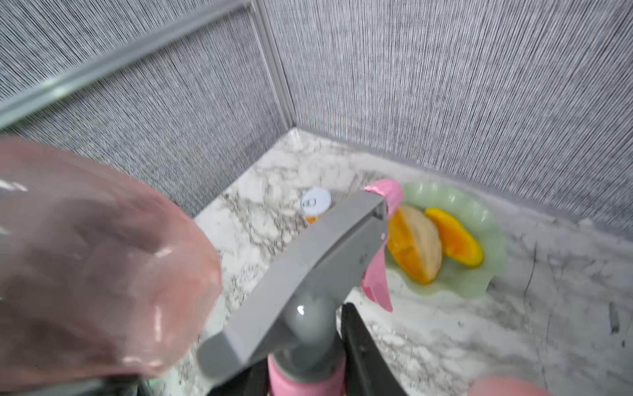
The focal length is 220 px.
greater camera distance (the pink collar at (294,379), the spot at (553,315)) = the spot at (553,315)
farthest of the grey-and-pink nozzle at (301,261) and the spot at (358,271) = the spot at (358,271)
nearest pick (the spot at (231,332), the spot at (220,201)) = the spot at (231,332)
